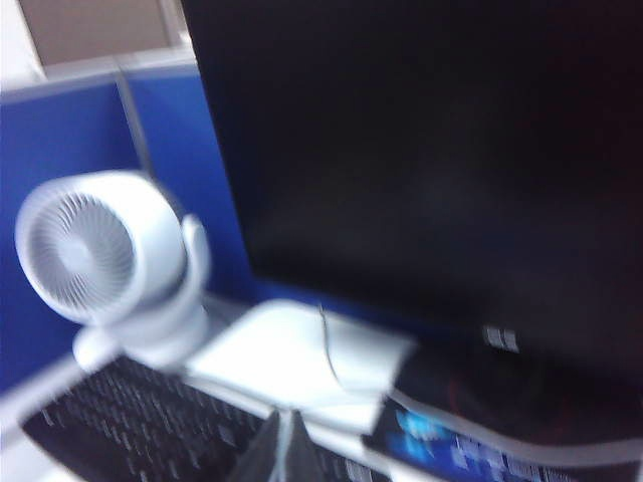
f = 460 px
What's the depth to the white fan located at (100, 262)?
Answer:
24.3 inches
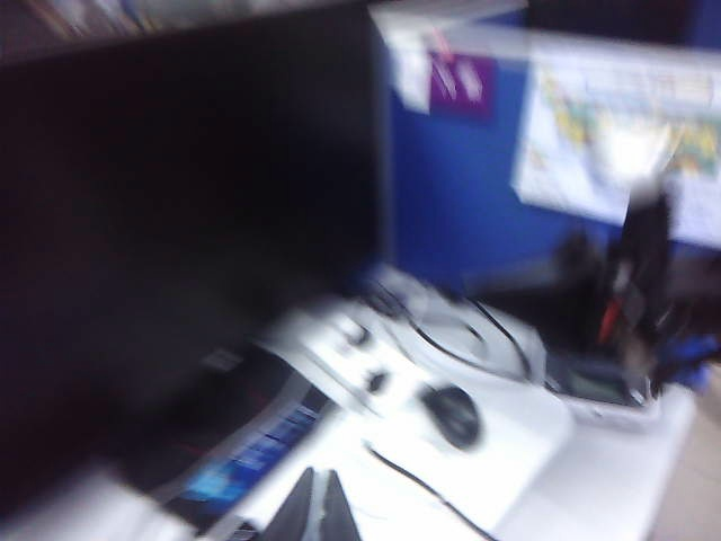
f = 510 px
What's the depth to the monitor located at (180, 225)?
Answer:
19.4 inches
